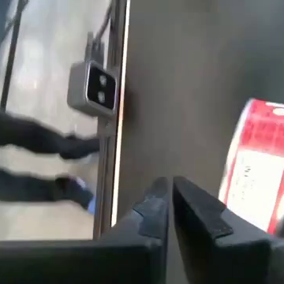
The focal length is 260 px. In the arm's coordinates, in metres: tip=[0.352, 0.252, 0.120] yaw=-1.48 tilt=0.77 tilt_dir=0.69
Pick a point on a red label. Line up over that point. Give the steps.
Red label: pixel (262, 167)
Where the gripper would land: (230, 198)
Offset right in the image ≈ 0.034 m
Offset up in the image ≈ 0.008 m
Image right, in the arm's axes = (cos(yaw), sin(yaw)) = (cos(-1.48), sin(-1.48)) = (0.091, -0.996)
Image up, in the arm's axes = (-sin(yaw), cos(yaw)) = (0.996, 0.091)
Move = offset right · image right + offset up · image up = 0.034 · (0.091, -0.996) + 0.008 · (0.996, 0.091) = (0.011, -0.033) m
Goal = tip + move = (0.352, 0.252) + (0.011, -0.033) = (0.363, 0.219) m
Length of the move = √(0.011² + (-0.033)²) = 0.035 m
Lined up already (within 0.02 m)? 0.035 ≥ 0.02, so no
